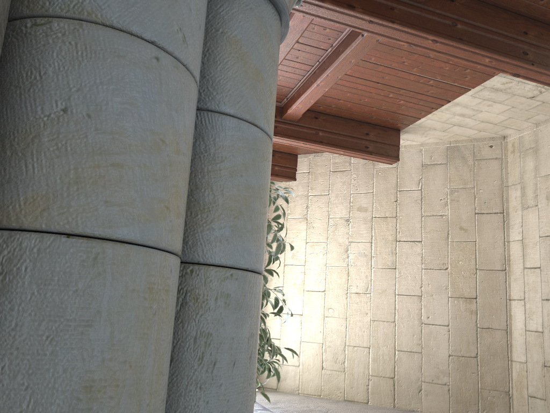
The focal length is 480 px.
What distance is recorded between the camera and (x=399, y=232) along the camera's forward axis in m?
6.13

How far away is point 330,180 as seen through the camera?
6684mm

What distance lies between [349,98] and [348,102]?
96 millimetres

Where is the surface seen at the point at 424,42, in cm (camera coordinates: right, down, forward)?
(104, -130, 332)

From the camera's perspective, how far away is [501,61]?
11.5 feet

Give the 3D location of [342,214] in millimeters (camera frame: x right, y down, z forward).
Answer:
(922, -189, 6506)

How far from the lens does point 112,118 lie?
1.66ft

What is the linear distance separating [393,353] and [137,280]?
579cm

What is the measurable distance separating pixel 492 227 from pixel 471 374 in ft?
5.67

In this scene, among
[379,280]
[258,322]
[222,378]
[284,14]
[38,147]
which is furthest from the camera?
[379,280]

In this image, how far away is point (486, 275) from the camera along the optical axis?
18.4 ft

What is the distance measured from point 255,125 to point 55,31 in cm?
33

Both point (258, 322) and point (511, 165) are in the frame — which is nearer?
point (258, 322)

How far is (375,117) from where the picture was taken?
218 inches

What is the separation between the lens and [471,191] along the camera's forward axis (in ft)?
19.2

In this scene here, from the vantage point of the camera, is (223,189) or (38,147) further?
(223,189)

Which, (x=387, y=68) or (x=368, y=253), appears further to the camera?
(x=368, y=253)

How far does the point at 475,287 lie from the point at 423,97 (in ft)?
7.63

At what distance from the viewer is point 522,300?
17.4ft

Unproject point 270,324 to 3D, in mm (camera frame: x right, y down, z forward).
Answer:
(-64, 1329, 6645)

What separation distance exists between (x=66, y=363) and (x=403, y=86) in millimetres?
4811

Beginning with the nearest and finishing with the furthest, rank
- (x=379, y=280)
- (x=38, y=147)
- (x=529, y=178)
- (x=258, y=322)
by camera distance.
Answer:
(x=38, y=147) < (x=258, y=322) < (x=529, y=178) < (x=379, y=280)

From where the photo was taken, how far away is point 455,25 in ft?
10.9
